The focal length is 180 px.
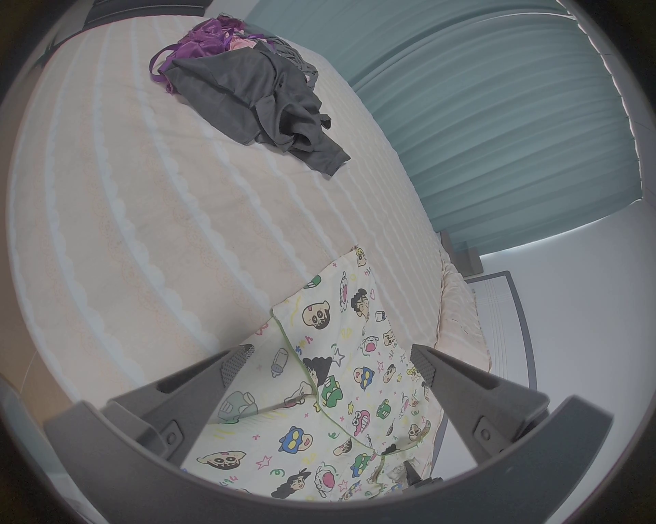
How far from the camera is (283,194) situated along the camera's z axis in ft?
0.874

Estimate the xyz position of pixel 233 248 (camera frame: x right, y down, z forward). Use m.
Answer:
(-0.111, -0.017, 0.194)

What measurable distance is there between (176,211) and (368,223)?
38.5 cm

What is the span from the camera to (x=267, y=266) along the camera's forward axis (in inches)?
8.64

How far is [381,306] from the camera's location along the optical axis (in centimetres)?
36.5

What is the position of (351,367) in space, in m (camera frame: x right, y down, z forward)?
(0.041, 0.175, 0.265)

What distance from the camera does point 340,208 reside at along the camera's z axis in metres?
0.360

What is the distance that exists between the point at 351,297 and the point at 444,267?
0.886 metres

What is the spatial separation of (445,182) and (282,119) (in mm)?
1382

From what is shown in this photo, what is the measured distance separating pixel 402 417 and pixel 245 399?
0.387m

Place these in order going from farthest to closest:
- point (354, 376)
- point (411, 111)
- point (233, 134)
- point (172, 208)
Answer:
point (411, 111) → point (354, 376) → point (233, 134) → point (172, 208)

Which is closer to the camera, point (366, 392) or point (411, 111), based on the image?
point (366, 392)

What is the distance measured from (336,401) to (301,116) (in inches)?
17.59

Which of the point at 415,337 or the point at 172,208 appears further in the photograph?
the point at 415,337

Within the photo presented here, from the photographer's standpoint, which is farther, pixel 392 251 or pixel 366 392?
pixel 392 251

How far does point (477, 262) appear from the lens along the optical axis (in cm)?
121.6

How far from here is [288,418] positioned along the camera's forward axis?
0.166 meters

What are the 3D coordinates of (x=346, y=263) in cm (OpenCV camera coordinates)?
(3.5, 0.2, 31.5)

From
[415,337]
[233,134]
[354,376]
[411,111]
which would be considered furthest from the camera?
[411,111]

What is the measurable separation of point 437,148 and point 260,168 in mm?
1366

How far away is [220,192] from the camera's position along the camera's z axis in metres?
0.195

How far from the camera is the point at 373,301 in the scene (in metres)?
0.347

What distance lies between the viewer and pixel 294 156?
0.995 feet
